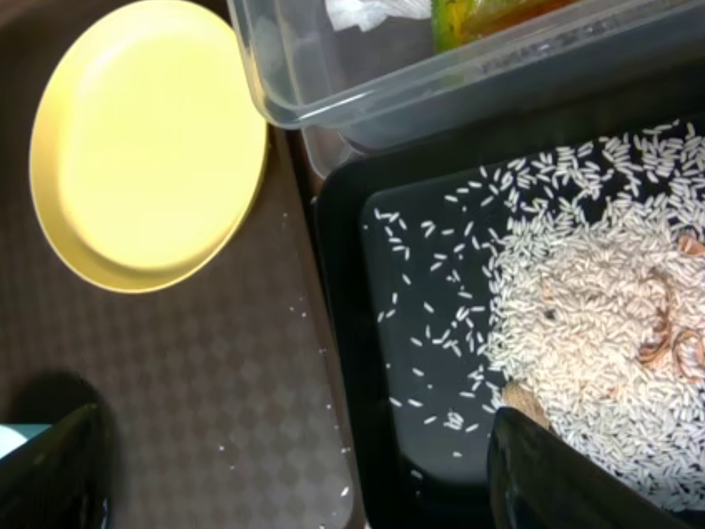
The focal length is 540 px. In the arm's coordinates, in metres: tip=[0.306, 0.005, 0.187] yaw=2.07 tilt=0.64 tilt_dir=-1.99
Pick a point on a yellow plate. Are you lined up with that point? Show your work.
Yellow plate: at (148, 133)
Where the gripper would land, going straight down: (455, 349)
Offset right in the picture ≈ -0.193 m
Offset up in the picture ≈ 0.133 m
Picture right, in the arm's axes = (cos(yaw), sin(yaw)) = (cos(2.07), sin(2.07)) = (-0.479, 0.878)
Picture up, in the arm's axes = (-sin(yaw), cos(yaw)) = (-0.878, -0.479)
Move = offset right × picture right + offset up × picture up = -0.193 × (-0.479, 0.878) + 0.133 × (-0.878, -0.479) = (-0.024, -0.233) m
Target = tip + move = (0.306, 0.005) + (-0.024, -0.233) = (0.282, -0.228) m
Length of the move = √((-0.024)² + (-0.233)²) = 0.234 m
Lined up (within 0.02 m)? 0.234 ≥ 0.02, so no
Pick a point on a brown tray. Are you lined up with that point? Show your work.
Brown tray: at (203, 356)
Where the gripper would land, going straight down: (455, 349)
Offset right in the picture ≈ -0.151 m
Offset up in the picture ≈ -0.011 m
Picture right, in the arm's axes = (cos(yaw), sin(yaw)) = (cos(2.07), sin(2.07)) = (-0.479, 0.878)
Picture up, in the arm's axes = (-sin(yaw), cos(yaw)) = (-0.878, -0.479)
Move = offset right × picture right + offset up × picture up = -0.151 × (-0.479, 0.878) + (-0.011) × (-0.878, -0.479) = (0.082, -0.127) m
Target = tip + move = (0.306, 0.005) + (0.082, -0.127) = (0.388, -0.122) m
Length of the move = √(0.082² + (-0.127)²) = 0.151 m
Lined up (within 0.02 m)? 0.151 ≥ 0.02, so no
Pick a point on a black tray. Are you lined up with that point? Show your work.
Black tray: at (428, 523)
Where the gripper would land, going straight down: (455, 349)
Offset right in the picture ≈ -0.015 m
Offset up in the picture ≈ -0.088 m
Picture right, in the arm's axes = (cos(yaw), sin(yaw)) = (cos(2.07), sin(2.07)) = (-0.479, 0.878)
Picture up, in the arm's axes = (-sin(yaw), cos(yaw)) = (-0.878, -0.479)
Move = offset right × picture right + offset up × picture up = -0.015 × (-0.479, 0.878) + (-0.088) × (-0.878, -0.479) = (0.084, 0.029) m
Target = tip + move = (0.306, 0.005) + (0.084, 0.029) = (0.390, 0.034) m
Length of the move = √(0.084² + 0.029²) = 0.089 m
Lined up (within 0.02 m)? 0.089 ≥ 0.02, so no
